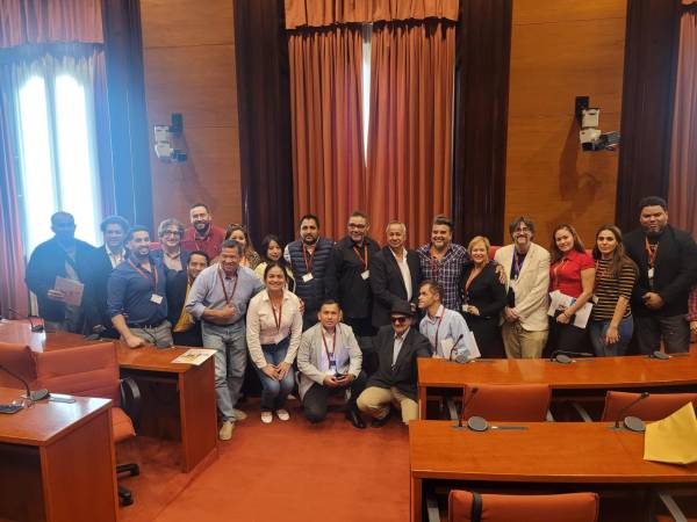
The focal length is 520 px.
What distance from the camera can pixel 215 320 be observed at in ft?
12.2

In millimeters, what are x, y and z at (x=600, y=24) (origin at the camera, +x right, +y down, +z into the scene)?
(2474, -2325, 5094)

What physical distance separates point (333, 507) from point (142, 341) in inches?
66.7

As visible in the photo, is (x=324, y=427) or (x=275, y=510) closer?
(x=275, y=510)

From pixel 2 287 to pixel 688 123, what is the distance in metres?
8.23

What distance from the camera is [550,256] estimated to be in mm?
3832

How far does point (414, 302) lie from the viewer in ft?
12.9

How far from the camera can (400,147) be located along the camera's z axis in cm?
542

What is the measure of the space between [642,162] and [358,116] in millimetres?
2889

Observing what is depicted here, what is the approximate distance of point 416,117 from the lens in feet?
17.7

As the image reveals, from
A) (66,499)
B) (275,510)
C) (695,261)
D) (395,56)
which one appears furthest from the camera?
(395,56)

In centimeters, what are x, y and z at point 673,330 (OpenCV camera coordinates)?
(230, 49, 367)

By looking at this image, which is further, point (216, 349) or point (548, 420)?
point (216, 349)

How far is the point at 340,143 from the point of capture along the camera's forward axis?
552 cm

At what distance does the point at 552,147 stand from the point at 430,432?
400cm

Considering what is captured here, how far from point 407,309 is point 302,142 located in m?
2.64

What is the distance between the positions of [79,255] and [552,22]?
192 inches

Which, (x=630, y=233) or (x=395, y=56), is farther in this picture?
(x=395, y=56)

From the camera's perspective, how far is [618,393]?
2.43m

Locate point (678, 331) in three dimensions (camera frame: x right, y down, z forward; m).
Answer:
(2.34, 0.50, 3.67)

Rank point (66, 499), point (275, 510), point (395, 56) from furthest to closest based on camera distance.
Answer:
point (395, 56), point (275, 510), point (66, 499)

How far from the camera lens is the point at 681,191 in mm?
5219

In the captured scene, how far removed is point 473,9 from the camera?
512 cm
